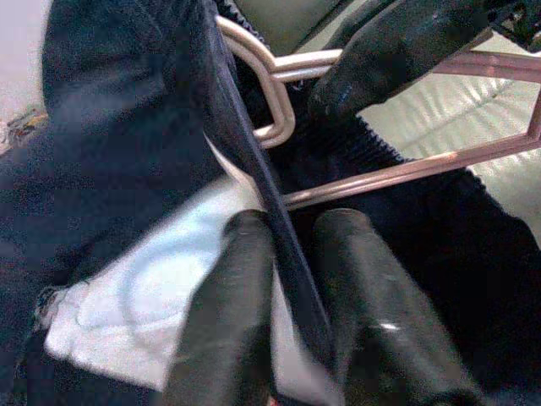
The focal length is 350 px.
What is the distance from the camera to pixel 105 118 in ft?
0.346

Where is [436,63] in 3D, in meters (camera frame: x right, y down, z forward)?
(0.053, -0.045, 0.110)

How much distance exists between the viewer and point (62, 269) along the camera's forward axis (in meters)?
0.133

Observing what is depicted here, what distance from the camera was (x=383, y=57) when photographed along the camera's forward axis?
11.0cm

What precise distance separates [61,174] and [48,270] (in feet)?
0.148

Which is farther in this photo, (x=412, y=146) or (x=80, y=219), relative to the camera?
(x=412, y=146)

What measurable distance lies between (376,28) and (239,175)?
66 millimetres

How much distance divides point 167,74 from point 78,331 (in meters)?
0.096

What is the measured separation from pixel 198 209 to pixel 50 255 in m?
0.064

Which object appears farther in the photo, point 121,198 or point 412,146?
point 412,146

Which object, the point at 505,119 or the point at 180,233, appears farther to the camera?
the point at 505,119

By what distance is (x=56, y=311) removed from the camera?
132mm

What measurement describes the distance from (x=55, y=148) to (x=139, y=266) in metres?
0.046

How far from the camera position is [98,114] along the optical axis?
0.105 m

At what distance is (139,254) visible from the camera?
12.0 centimetres

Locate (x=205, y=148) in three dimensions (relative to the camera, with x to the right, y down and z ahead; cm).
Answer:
(-2.1, -1.7, 10.7)

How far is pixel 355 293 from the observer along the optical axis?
0.057 metres

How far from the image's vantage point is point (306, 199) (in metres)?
0.102

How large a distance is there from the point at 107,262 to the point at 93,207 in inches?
0.91

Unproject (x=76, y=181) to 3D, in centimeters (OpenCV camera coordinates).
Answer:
(-6.5, -0.7, 11.2)

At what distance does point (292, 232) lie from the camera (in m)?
0.071
